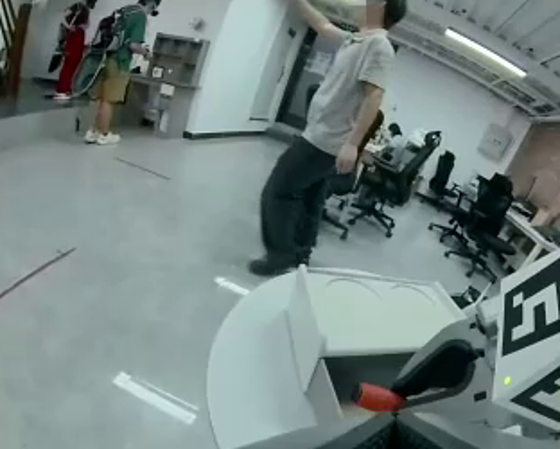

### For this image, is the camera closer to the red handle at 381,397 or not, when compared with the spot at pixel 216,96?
Yes

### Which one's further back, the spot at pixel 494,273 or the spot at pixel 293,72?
spot at pixel 293,72

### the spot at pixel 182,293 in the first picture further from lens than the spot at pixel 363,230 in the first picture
No

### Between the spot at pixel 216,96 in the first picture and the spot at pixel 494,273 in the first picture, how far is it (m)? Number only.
4.07

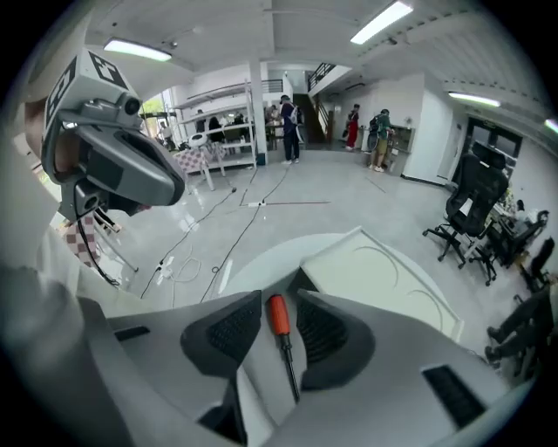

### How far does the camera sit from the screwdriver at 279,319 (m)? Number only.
0.16

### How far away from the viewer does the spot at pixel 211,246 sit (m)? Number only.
1.17

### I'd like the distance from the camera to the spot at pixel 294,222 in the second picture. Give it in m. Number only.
1.37

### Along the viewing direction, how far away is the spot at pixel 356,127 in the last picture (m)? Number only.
2.82

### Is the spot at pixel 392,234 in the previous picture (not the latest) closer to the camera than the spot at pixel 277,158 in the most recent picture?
Yes

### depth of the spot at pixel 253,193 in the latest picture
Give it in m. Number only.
1.88

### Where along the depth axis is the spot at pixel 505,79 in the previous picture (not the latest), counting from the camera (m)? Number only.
2.91

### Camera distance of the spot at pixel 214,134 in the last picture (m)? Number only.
2.61

